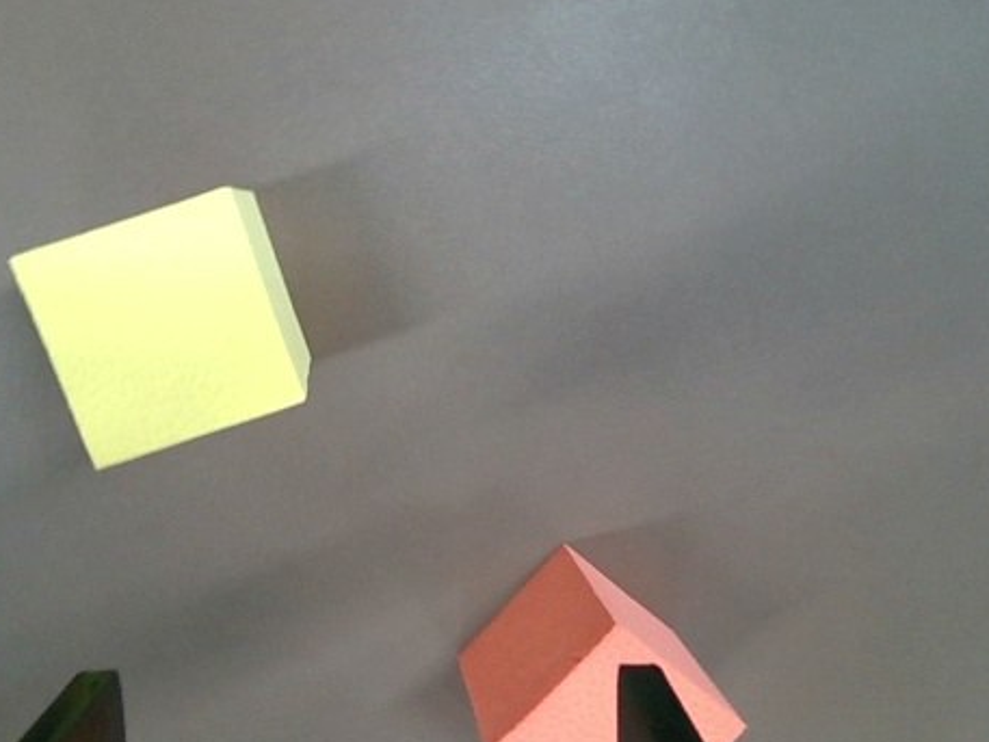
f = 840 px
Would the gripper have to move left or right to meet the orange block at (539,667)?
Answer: right
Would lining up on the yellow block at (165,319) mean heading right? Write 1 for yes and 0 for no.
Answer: 0
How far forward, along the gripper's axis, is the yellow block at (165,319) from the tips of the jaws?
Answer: 6.6 centimetres
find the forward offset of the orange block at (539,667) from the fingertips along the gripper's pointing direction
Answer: 10.1 centimetres
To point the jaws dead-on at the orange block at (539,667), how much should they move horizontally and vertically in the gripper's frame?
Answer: 4.8 centimetres to the right, then 4.6 centimetres down
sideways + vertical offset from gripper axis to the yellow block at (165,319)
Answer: 5.8 centimetres to the left, then 6.8 centimetres up
